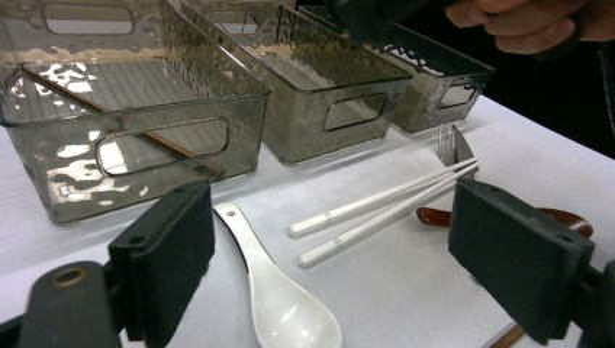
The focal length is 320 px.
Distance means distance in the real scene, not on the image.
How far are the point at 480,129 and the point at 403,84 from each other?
197mm

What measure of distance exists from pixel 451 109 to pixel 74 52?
0.464m

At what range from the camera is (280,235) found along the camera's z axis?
23.1cm

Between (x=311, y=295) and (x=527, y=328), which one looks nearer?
(x=527, y=328)

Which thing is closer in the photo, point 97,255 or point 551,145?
point 97,255

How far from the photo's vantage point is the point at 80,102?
29.8 centimetres

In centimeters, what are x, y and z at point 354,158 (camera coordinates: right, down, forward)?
(4.9, -1.6, 32.7)

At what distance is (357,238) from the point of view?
9.63 inches

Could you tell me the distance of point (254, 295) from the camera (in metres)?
0.180

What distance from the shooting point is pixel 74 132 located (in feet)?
0.553

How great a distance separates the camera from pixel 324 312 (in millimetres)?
177

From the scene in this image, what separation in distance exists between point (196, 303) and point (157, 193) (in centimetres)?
8.9

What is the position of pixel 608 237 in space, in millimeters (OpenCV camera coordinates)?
(301, 63, 313)

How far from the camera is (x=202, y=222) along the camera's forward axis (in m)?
0.084

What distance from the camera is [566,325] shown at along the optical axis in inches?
2.60

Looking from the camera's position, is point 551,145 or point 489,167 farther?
point 551,145

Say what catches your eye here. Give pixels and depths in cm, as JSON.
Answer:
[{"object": "spoon", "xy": [280, 297], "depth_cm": 18.4}]

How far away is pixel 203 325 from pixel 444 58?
18.66 inches
